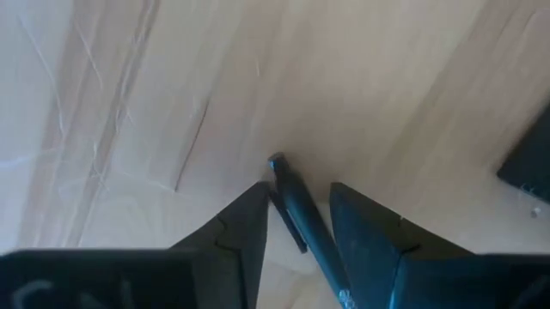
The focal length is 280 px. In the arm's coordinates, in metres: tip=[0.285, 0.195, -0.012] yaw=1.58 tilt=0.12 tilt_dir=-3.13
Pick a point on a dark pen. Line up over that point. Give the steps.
Dark pen: at (288, 185)
Where the gripper would land: (301, 201)
Error right in the picture ≈ -0.006 m
Error up in the picture ≈ 0.011 m
Picture right, in the arm's axes = (cos(yaw), sin(yaw)) = (cos(1.58), sin(1.58)) = (-0.009, 1.000)
Picture up, in the arm's axes = (-sin(yaw), cos(yaw)) = (-1.000, -0.009)
Move = error right × picture right + error up × picture up = -0.006 × (-0.009, 1.000) + 0.011 × (-1.000, -0.009) = (-0.011, -0.006) m
Goal = tip + move = (0.285, 0.195) + (-0.011, -0.006) = (0.274, 0.189) m
Distance to move = √((-0.011)² + (-0.006)²) = 0.013 m
Already lined up (within 0.02 m)? 0.013 < 0.02, so yes
